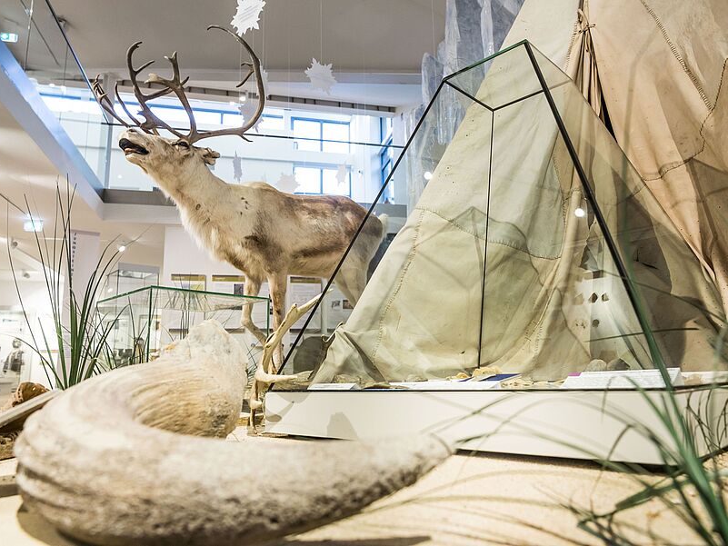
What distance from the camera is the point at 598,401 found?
1.07m

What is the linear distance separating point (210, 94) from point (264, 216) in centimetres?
574

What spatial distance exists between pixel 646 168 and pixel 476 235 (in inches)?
27.0

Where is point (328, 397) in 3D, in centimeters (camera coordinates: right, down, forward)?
(-11, 39, 160)

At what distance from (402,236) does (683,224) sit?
1.03 metres

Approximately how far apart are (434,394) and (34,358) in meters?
9.98

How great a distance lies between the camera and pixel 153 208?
20.5 ft

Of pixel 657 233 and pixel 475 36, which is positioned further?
pixel 475 36

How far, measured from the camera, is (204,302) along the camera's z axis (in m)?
2.40

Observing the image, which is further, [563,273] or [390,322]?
[390,322]

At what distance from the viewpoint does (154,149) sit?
281 centimetres

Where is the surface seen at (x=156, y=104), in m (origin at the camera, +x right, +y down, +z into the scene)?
(-3.19, -2.60, 7.91)

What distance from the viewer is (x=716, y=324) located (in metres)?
1.38

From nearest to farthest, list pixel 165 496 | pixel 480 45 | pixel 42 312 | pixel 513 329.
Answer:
1. pixel 165 496
2. pixel 513 329
3. pixel 480 45
4. pixel 42 312

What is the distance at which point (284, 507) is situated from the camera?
20.8 inches

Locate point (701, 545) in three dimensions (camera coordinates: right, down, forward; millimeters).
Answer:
(416, 336, 611)

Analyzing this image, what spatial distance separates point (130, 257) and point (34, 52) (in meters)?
4.15

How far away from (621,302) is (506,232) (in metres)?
0.61

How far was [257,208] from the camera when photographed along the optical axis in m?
3.02

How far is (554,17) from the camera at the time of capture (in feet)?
7.59

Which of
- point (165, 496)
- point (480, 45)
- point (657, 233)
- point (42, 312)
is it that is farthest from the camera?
point (42, 312)

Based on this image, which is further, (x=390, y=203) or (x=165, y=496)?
(x=390, y=203)

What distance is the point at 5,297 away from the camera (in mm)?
10357
